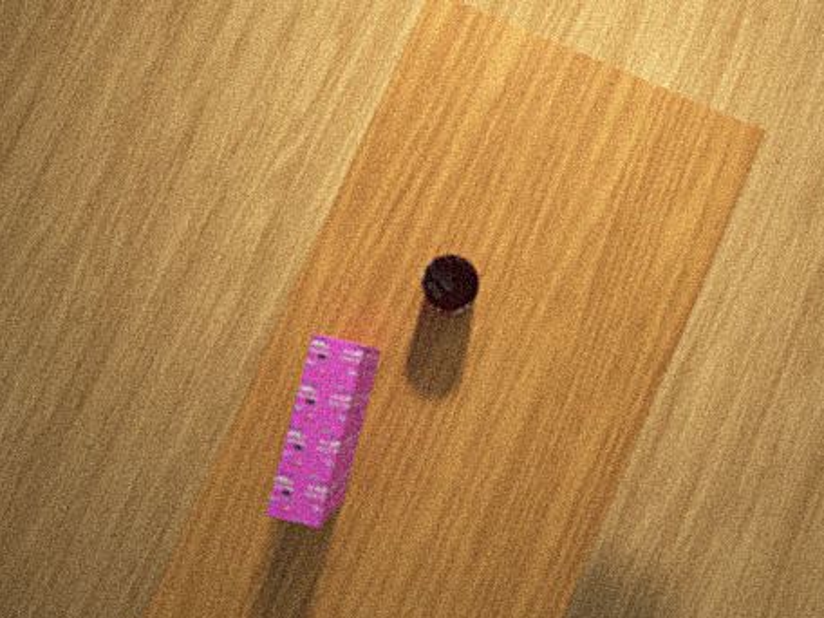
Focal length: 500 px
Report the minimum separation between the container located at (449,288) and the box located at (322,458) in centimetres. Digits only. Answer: 8.9
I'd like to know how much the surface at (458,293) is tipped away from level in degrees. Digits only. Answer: 0
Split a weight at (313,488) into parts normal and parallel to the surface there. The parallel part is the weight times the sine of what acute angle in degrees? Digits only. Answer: 0
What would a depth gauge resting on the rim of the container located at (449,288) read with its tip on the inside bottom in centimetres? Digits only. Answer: 5.9
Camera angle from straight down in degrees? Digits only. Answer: 9
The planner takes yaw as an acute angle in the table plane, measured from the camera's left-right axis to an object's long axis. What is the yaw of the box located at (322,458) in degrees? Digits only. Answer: 76
